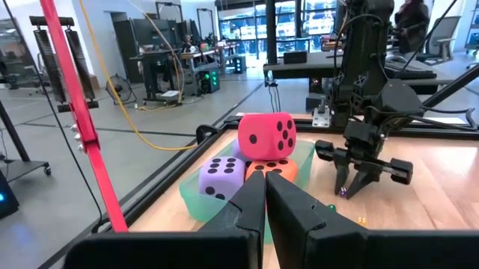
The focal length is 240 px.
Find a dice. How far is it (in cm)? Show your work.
Pixel: (283, 167)
Edges: (247, 168), (298, 170)
Apparent span = sqrt((298 - 247)^2 + (170 - 168)^2) = 51 px
Actual span ≈ 8.7 cm
Distance from the camera = focal length * actual span / apparent span = 240 * 8.7 / 51 = 40.9 cm
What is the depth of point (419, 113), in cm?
40.2
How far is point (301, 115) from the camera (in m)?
0.860
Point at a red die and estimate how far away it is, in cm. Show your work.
Pixel: (266, 130)
Edges: (238, 136), (296, 136)
Apparent span = 296 - 238 = 58 px
Actual span ≈ 10.3 cm
Distance from the camera = focal length * actual span / apparent span = 240 * 10.3 / 58 = 42.6 cm
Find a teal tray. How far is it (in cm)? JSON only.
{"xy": [205, 205], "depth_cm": 38.8}
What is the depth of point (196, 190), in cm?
42.1
